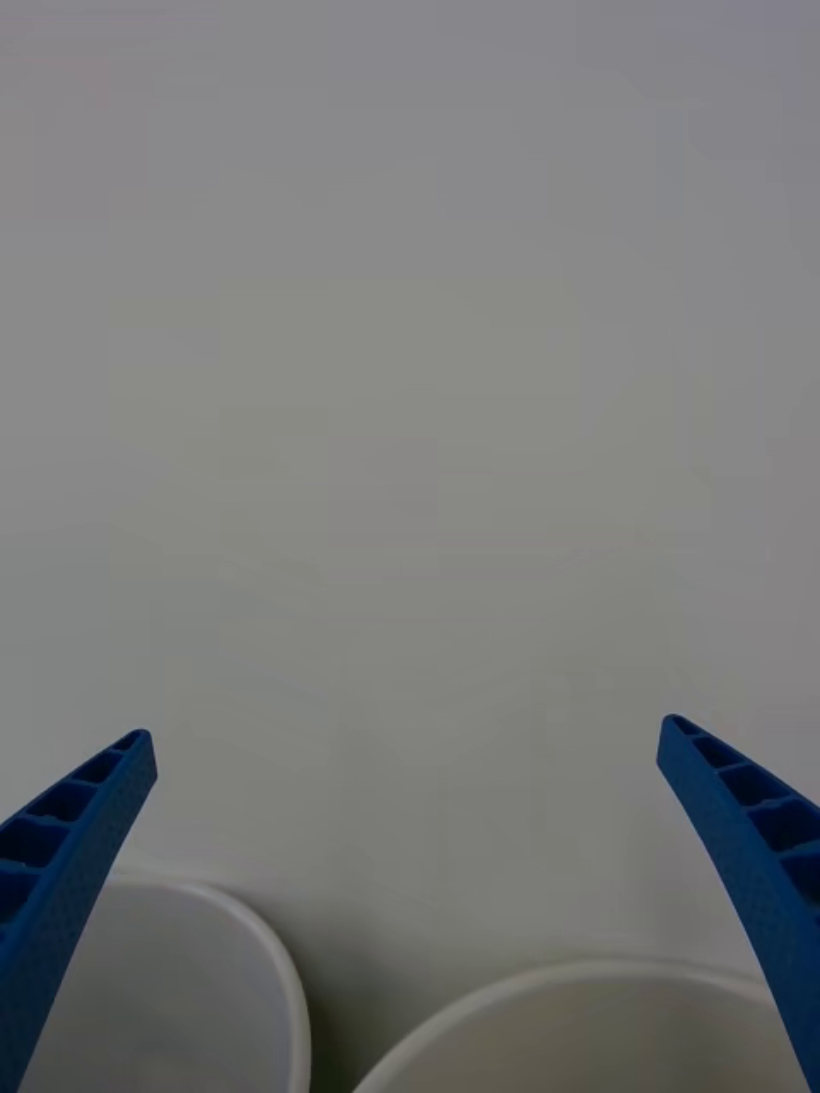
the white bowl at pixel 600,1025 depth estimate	22.0 cm.
